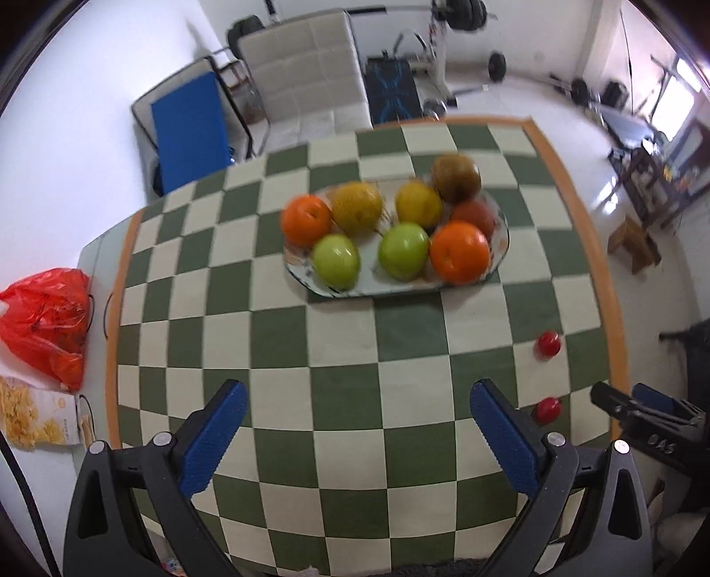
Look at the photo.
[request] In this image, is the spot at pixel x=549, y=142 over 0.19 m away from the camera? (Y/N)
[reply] Y.
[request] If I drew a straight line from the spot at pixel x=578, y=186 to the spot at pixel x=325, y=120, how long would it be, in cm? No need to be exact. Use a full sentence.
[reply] The vector from the spot at pixel x=578, y=186 to the spot at pixel x=325, y=120 has a length of 145 cm.
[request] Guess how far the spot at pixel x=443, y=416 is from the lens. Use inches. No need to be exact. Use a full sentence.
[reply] The spot at pixel x=443, y=416 is at a depth of 11 in.
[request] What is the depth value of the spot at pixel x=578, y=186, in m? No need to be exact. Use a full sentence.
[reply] In this image, the depth of the spot at pixel x=578, y=186 is roughly 1.10 m.
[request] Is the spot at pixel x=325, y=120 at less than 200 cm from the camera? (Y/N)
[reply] Y.
